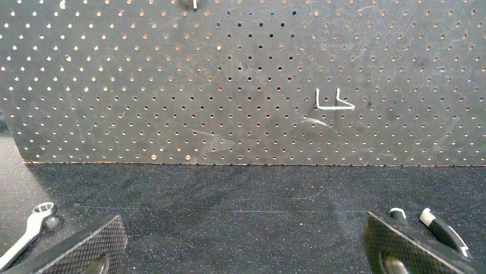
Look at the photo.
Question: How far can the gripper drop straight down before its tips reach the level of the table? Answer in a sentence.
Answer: The fingertips are 15.0 centimeters off the table.

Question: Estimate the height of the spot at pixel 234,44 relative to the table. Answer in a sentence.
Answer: The spot at pixel 234,44 is 17.1 centimeters above the table.

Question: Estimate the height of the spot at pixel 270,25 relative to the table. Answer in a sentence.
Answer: Measured up from the table, the spot at pixel 270,25 is at 19.2 centimeters.

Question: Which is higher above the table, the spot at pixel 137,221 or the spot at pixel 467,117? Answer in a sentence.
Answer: Of the spot at pixel 137,221 and the spot at pixel 467,117, the spot at pixel 467,117 is higher.

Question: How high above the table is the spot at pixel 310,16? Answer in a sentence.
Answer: The spot at pixel 310,16 is 20.2 centimeters above the table.

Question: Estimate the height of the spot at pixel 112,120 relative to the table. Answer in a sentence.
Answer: Measured up from the table, the spot at pixel 112,120 is at 7.1 centimeters.

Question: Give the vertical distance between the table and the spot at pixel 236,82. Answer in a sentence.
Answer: The spot at pixel 236,82 is 12.4 centimeters above the table.

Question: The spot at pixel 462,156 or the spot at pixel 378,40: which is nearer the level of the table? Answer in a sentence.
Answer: Of the spot at pixel 462,156 and the spot at pixel 378,40, the spot at pixel 462,156 is lower.

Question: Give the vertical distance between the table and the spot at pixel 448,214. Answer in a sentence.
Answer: Relative to the table, the height of the spot at pixel 448,214 is 0.0 centimeters.

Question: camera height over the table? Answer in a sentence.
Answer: The camera is 23.0 centimeters above the table.

